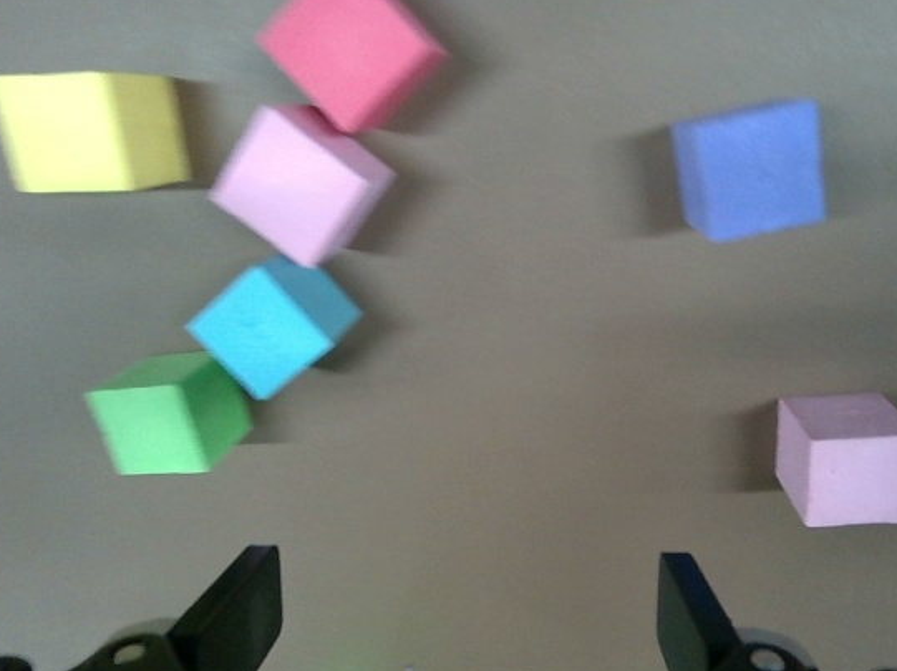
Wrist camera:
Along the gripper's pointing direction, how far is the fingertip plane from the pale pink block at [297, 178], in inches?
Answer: The pale pink block at [297, 178] is 7.0 in ahead.
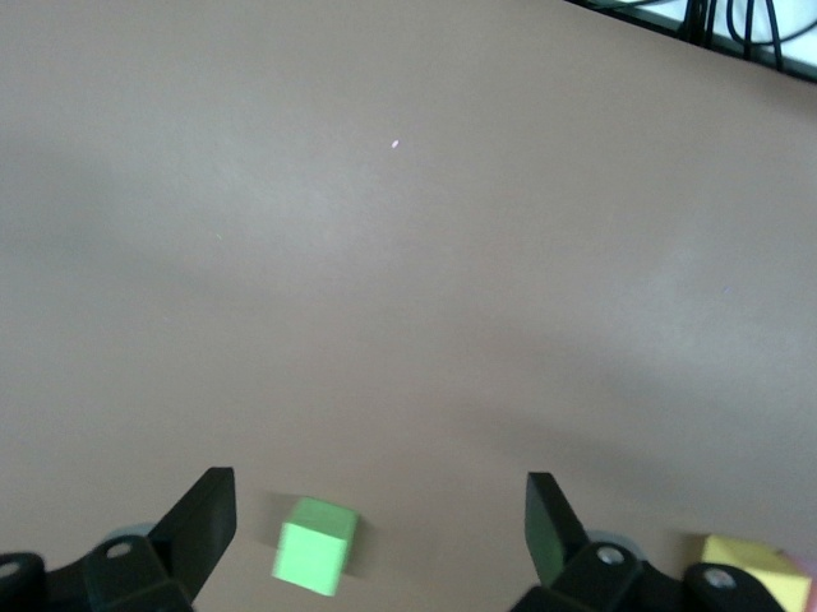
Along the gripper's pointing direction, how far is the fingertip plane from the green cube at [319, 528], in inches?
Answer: The green cube at [319, 528] is 11.9 in ahead.
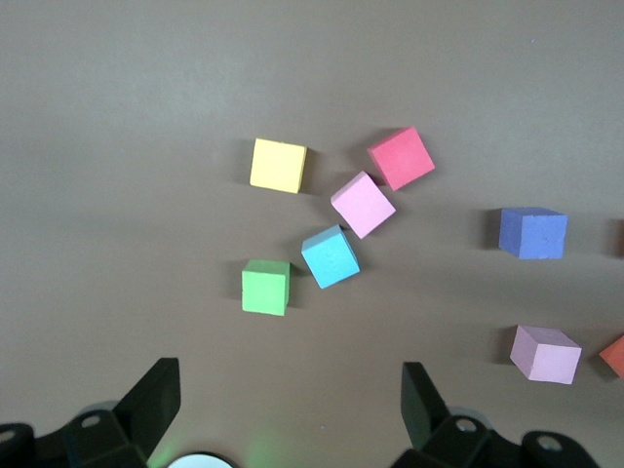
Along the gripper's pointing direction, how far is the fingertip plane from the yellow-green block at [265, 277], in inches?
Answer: The yellow-green block at [265, 277] is 13.8 in ahead.
